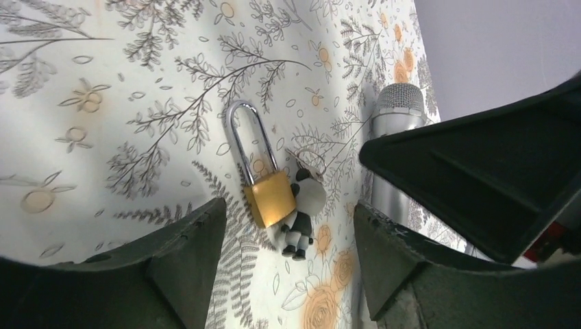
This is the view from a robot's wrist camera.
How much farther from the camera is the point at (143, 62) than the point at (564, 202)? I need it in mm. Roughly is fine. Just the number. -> 35
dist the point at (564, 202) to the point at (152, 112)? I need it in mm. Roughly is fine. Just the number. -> 168
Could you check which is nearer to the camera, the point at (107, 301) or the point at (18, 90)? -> point at (107, 301)
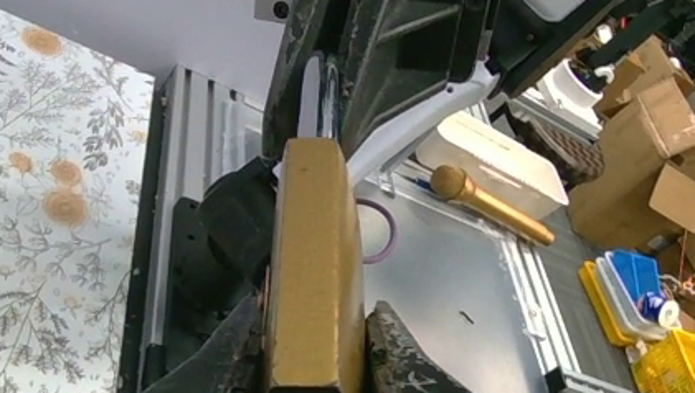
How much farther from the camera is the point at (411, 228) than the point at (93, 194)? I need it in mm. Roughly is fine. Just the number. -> 281
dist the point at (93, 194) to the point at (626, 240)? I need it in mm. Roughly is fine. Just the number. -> 3143
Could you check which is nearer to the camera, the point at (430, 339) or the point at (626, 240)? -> point at (430, 339)
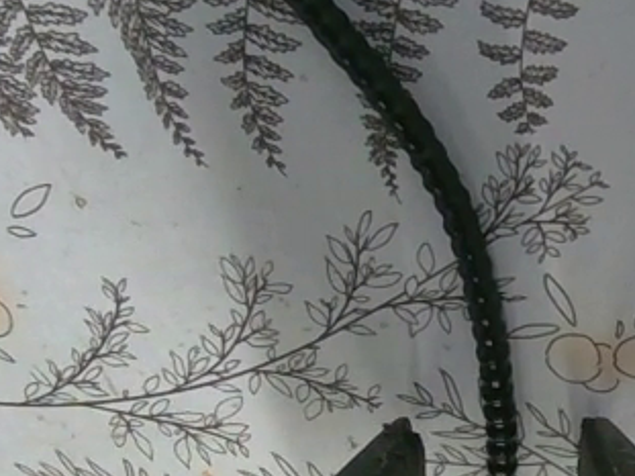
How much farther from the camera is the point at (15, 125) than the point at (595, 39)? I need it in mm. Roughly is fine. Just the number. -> 31
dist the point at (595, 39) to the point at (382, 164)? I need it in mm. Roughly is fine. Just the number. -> 36
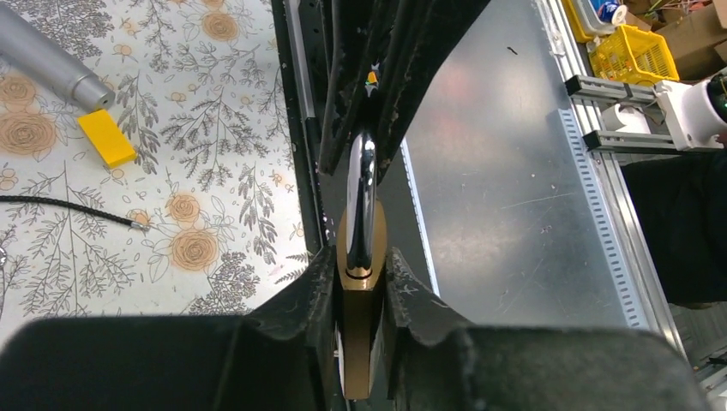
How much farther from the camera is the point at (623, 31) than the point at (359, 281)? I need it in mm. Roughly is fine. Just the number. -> 2138
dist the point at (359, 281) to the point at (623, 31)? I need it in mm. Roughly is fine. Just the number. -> 2893
